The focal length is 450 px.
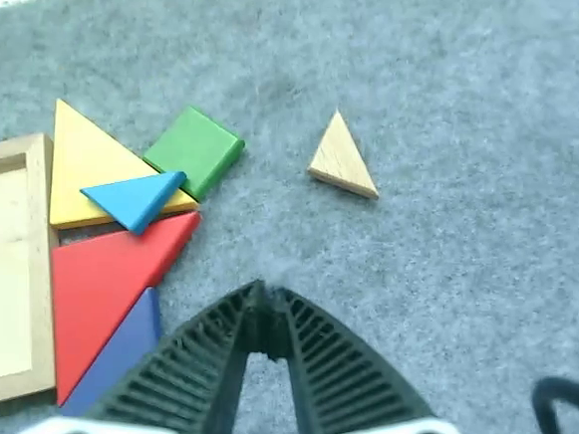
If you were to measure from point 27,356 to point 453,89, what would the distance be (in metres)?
0.230

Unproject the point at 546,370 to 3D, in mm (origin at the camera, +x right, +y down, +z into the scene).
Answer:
(101, 61, 177)

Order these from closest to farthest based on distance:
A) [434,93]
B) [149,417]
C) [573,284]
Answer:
[149,417] < [573,284] < [434,93]

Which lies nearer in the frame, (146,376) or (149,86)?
(146,376)

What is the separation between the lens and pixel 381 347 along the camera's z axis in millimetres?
185

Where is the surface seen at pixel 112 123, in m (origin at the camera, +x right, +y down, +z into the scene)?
(-0.091, -0.048, 0.232)

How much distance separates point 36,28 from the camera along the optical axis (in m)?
0.258

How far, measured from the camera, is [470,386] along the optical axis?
17.7cm

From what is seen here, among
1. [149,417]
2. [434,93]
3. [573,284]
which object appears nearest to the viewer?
[149,417]

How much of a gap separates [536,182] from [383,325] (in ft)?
0.309

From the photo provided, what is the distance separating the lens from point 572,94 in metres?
0.211

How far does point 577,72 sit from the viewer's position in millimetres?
214

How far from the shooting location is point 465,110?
21.3 cm

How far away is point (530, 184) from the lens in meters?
0.199

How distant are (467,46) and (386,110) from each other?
56 millimetres

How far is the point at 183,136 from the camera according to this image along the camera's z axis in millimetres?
216

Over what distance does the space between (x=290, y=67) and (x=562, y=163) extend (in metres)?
0.137

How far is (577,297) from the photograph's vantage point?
18.5 centimetres

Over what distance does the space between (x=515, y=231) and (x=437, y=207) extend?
34 millimetres

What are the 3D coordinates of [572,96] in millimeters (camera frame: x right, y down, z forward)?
(134, -57, 210)

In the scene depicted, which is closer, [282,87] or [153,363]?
[153,363]

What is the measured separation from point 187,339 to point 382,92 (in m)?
0.166

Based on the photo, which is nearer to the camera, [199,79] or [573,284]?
[573,284]
